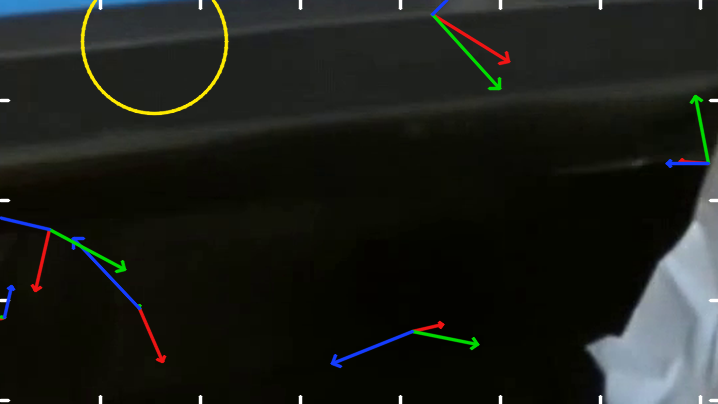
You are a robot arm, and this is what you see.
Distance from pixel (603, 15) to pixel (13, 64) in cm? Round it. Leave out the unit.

9

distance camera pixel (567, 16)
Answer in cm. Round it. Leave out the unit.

15

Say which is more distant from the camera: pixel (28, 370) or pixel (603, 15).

pixel (28, 370)

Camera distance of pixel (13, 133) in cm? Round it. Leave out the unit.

14

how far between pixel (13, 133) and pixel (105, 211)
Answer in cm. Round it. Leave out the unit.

2

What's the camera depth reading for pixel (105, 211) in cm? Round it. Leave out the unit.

15

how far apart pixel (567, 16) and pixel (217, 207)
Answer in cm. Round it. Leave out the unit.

6

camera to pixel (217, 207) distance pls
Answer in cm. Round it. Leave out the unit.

15

